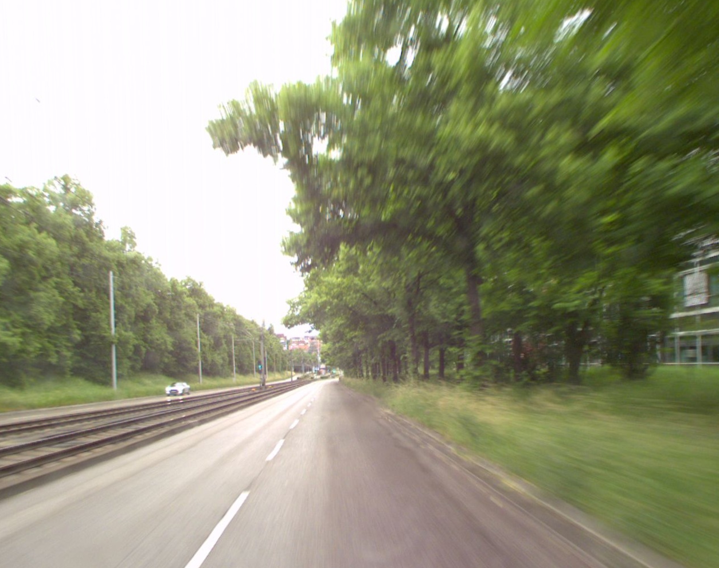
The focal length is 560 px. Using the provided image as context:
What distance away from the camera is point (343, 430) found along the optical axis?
47.5ft

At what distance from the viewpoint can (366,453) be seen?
1037cm

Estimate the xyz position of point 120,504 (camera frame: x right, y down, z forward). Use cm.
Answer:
(-291, 262, 625)

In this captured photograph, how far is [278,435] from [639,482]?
10.3 metres

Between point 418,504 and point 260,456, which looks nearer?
point 418,504

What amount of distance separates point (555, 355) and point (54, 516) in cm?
2939

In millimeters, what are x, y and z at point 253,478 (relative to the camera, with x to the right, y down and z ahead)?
(-1574, 2832, 7797)

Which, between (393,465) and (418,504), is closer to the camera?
(418,504)

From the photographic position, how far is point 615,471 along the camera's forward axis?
478cm

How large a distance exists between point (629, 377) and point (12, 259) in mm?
37279

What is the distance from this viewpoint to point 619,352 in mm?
25504

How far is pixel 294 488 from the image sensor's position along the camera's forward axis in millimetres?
7077

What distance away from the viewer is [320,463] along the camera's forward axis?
360 inches

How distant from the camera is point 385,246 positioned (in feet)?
48.1

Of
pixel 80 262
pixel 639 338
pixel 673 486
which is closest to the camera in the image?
pixel 673 486

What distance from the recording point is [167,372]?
73.8 m

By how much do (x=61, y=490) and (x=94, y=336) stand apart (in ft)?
146

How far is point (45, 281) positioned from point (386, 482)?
3923 centimetres

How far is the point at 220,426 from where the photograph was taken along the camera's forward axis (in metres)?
16.6

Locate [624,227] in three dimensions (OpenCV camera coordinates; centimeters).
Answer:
(558, -111, 1262)

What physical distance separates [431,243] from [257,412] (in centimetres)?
1218

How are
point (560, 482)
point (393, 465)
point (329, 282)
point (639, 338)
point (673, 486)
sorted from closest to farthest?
point (673, 486)
point (560, 482)
point (393, 465)
point (639, 338)
point (329, 282)

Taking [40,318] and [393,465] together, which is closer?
[393,465]
